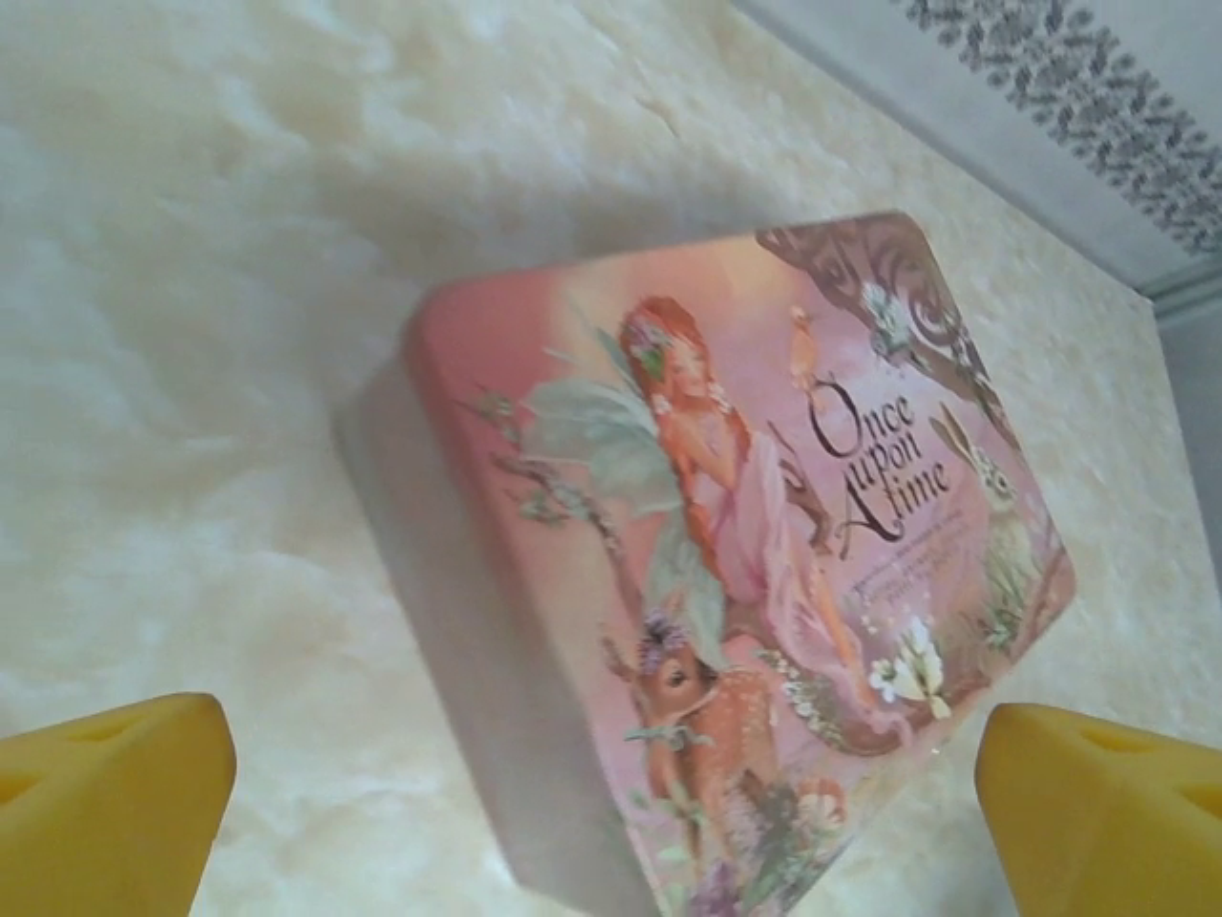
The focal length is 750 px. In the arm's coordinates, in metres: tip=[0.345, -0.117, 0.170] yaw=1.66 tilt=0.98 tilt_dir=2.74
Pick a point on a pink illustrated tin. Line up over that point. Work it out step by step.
Pink illustrated tin: pixel (766, 553)
Going straight down, the gripper lands at: (290, 743)
Gap right in the picture ≈ 0.103 m
Gap up in the picture ≈ 0.052 m
Picture right, in the arm's axes = (cos(yaw), sin(yaw)) = (cos(1.66), sin(1.66)) = (-0.089, 0.996)
Picture up, in the arm's axes = (-sin(yaw), cos(yaw)) = (-0.996, -0.089)
Move = gap right × picture right + gap up × picture up = 0.103 × (-0.089, 0.996) + 0.052 × (-0.996, -0.089) = (-0.061, 0.098) m
New position = tip + move = (0.345, -0.117) + (-0.061, 0.098) = (0.284, -0.019) m
Distance to move = √((-0.061)² + 0.098²) = 0.115 m
Lined up before moving (within 0.02 m)? 0.115 ≥ 0.02, so no
